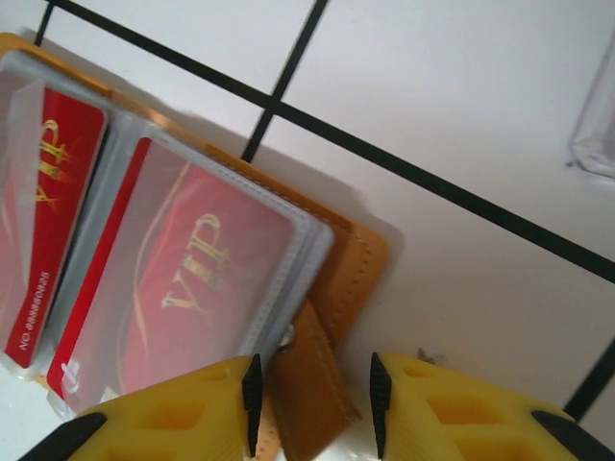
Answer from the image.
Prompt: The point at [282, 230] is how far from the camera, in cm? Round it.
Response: Approximately 9cm

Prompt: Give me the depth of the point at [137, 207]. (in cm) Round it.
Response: Approximately 11cm

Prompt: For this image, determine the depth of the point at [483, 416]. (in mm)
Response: Approximately 68mm

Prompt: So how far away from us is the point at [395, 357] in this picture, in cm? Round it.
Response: Approximately 9cm

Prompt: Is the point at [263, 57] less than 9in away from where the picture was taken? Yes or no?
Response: Yes

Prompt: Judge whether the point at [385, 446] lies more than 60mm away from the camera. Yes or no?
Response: Yes

